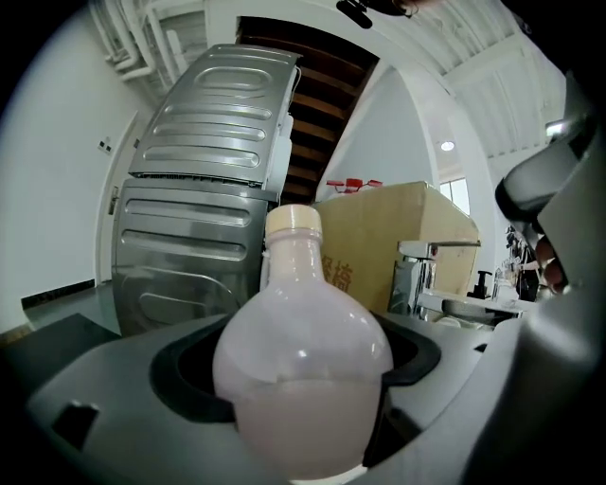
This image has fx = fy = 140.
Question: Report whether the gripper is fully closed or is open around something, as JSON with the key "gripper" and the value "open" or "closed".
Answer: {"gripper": "open"}

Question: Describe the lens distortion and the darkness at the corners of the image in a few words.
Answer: Strong fisheye distortion with black corners

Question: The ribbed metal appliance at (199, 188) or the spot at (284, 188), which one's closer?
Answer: That's the ribbed metal appliance at (199, 188).

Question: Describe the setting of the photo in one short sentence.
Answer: It is an indoor room with white walls, a sink area and the underside of a wooden staircase in view.

